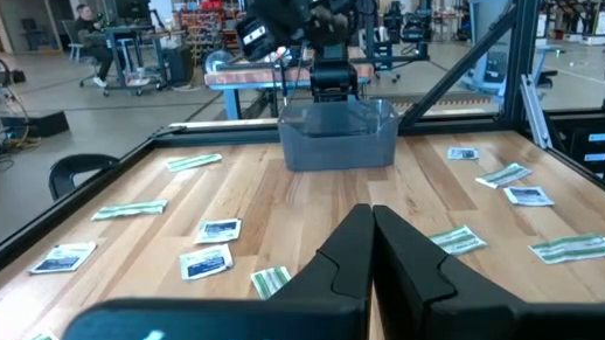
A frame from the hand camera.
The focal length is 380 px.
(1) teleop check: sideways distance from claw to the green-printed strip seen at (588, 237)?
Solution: 10.3 inches right
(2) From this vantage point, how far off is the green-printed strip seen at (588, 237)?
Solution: 16.4 inches
